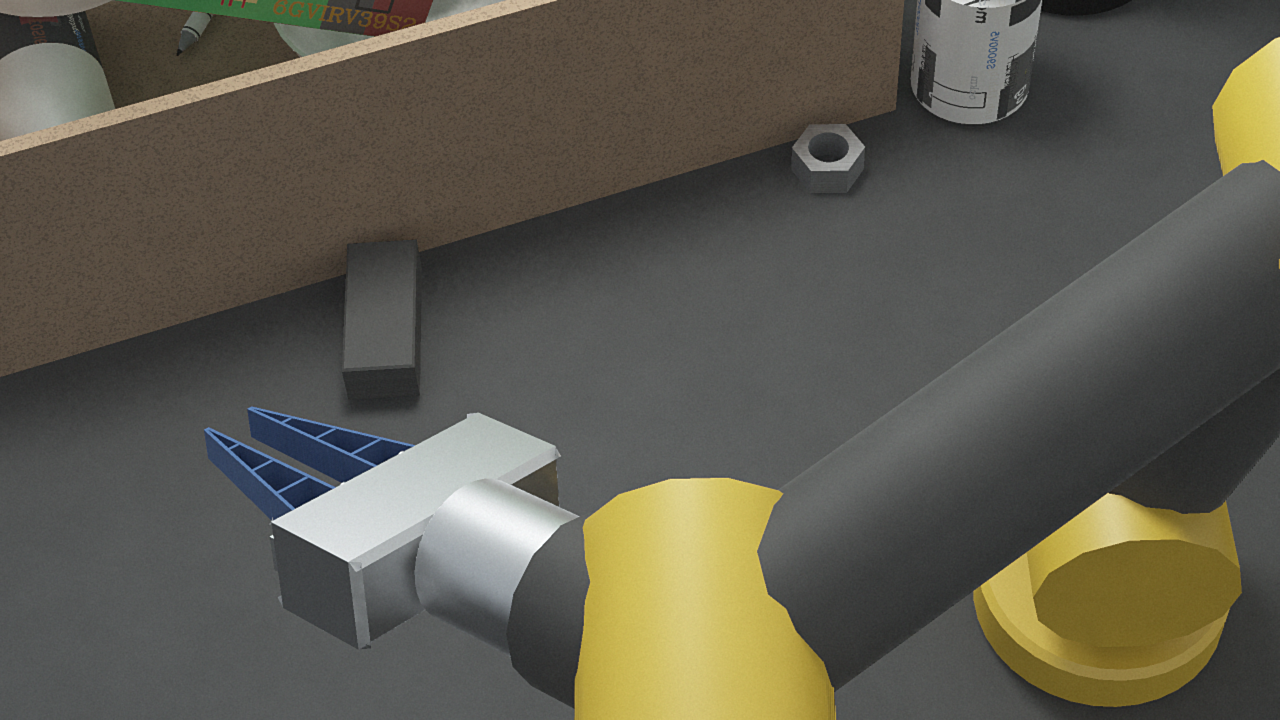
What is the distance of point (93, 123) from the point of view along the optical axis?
1173 mm

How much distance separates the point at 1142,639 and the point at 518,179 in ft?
1.511

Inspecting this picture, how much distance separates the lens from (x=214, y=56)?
4.718 ft

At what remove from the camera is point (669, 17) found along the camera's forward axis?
4.128ft

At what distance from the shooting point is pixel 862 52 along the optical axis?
133.9 centimetres

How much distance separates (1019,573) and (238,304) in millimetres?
488

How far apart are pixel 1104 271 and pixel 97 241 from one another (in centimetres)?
60.0

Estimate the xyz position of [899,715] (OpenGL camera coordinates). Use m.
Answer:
(0.133, -0.182, -1.132)

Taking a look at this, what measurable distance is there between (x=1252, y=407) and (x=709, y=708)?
12.53 inches

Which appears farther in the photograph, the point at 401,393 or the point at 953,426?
the point at 401,393

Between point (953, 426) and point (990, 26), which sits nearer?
point (953, 426)

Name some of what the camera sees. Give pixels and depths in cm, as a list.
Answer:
- block (382,320): 126.5 cm

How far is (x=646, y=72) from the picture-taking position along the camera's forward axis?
1286 millimetres

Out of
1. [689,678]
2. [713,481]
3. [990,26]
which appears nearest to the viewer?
[689,678]

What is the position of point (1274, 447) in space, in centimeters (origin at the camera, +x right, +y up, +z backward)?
(35.1, -4.8, -122.4)

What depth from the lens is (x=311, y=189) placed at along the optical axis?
1261mm

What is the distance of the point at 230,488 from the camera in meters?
1.233

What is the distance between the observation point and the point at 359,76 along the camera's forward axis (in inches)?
47.56
